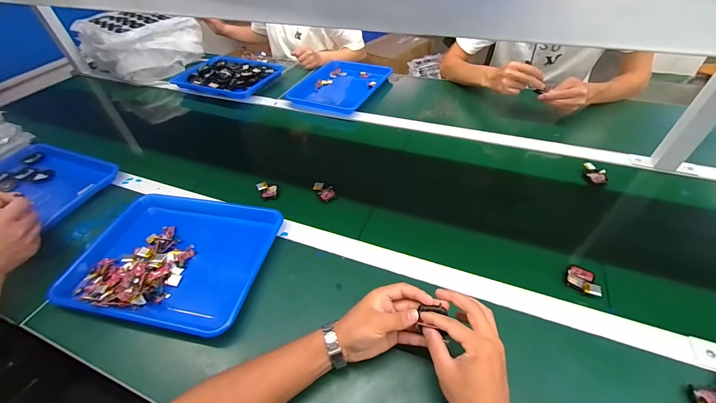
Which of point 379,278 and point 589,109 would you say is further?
point 589,109

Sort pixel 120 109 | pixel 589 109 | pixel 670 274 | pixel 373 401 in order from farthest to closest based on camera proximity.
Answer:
pixel 120 109
pixel 589 109
pixel 670 274
pixel 373 401

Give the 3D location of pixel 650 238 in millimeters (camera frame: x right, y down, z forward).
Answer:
(671, 84, 712)

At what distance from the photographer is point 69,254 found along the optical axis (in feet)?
1.937

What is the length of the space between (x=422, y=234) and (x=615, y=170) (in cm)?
52.5

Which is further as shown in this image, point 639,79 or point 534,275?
point 639,79

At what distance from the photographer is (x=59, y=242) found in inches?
23.57

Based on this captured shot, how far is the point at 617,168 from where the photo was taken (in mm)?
746

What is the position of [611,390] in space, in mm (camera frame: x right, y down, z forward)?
(318, 237, 390)

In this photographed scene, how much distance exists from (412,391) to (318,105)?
2.765 feet

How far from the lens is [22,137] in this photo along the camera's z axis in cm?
78.2

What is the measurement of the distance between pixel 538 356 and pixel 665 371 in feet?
0.488

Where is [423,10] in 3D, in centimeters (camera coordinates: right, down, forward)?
(6.5, -19.1, 30.9)

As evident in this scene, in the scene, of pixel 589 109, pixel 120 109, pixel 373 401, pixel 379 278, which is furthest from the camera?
pixel 120 109

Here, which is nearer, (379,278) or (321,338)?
(321,338)

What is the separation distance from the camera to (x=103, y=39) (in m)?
1.002

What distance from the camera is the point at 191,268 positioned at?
0.550 meters

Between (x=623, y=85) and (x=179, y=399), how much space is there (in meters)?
1.155

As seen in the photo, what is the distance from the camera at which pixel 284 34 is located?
121.4 cm

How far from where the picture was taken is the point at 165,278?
1.710 ft

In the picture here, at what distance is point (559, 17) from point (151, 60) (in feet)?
4.071

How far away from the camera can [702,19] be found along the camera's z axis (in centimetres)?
24.0

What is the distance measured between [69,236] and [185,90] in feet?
1.989
